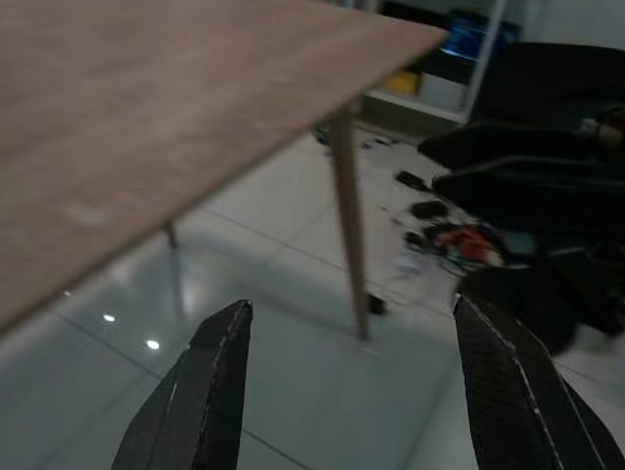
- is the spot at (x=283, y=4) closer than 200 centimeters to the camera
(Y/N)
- Y
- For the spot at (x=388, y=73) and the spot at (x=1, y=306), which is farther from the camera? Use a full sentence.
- Of the spot at (x=388, y=73) and the spot at (x=1, y=306), the one with the larger depth is the spot at (x=388, y=73).
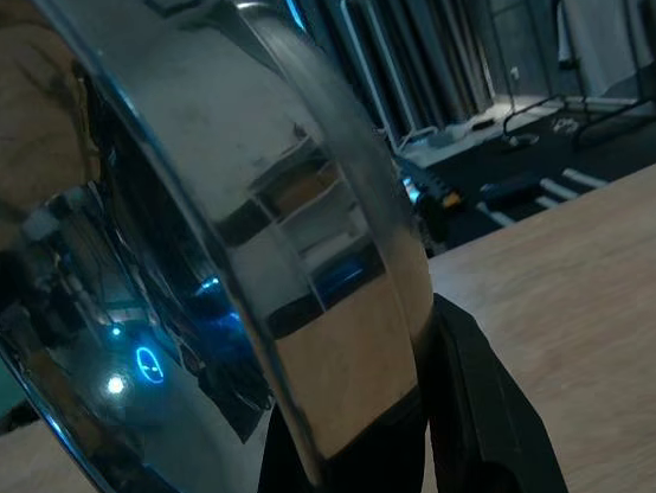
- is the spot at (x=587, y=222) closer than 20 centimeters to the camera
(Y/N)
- N
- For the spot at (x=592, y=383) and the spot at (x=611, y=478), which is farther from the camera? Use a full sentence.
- Of the spot at (x=592, y=383) and the spot at (x=611, y=478), the one with the larger depth is the spot at (x=592, y=383).
